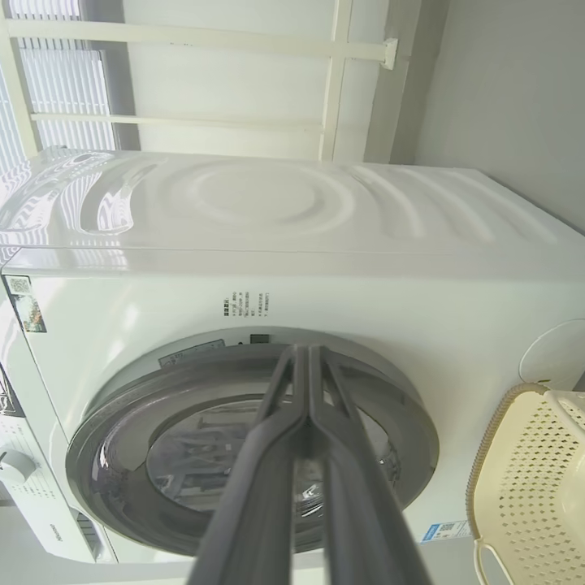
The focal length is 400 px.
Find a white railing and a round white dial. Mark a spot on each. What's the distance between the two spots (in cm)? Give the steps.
White railing: pixel (335, 49), depth ≈ 110.4 cm
Round white dial: pixel (10, 465), depth ≈ 52.5 cm
Gap in the image plane ≈ 108.0 cm
Depth gap = 110.4 - 52.5 = 57.9 cm
Distance = sqrt(gap in the image plane^2 + depth gap^2) = sqrt(108.0^2 + 57.9^2) = 122.5 cm
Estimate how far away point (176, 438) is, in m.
0.511
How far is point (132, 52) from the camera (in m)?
1.108
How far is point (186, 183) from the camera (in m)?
0.635
